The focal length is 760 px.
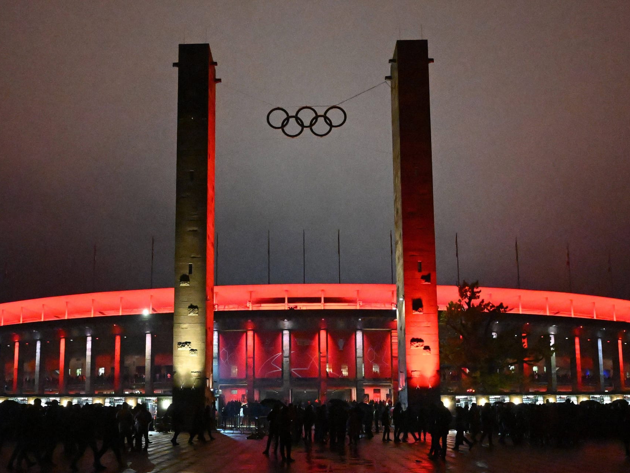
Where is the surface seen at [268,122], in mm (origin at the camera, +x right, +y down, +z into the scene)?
(-2507, -6069, 40786)

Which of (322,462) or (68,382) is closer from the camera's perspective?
(322,462)

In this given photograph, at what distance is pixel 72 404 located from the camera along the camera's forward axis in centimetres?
2034

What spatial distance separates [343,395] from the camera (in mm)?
61652

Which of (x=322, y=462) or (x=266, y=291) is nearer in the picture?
(x=322, y=462)

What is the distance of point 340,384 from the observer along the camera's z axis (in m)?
61.0

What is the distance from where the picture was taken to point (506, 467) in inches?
749

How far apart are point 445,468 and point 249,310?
43.9 metres

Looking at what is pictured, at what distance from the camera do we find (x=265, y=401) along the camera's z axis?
1060 inches

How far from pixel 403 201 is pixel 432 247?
2.93m

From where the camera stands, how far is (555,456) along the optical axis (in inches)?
878

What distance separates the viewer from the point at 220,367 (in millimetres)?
61388

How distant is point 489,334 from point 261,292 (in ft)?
69.1

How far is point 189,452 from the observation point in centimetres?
2393

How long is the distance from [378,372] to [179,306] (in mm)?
26019

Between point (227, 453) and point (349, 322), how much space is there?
124 ft

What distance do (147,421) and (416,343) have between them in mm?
18473

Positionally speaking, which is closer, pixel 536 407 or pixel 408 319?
pixel 536 407

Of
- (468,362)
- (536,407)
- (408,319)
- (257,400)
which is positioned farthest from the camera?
(257,400)

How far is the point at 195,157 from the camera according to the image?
135 feet

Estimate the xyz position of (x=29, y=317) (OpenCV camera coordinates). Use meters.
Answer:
(-27.80, 7.89, 74.36)

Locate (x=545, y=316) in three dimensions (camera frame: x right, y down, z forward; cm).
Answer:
(1959, 683, 6484)

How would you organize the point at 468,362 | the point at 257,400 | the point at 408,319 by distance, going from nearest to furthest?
the point at 408,319 → the point at 468,362 → the point at 257,400
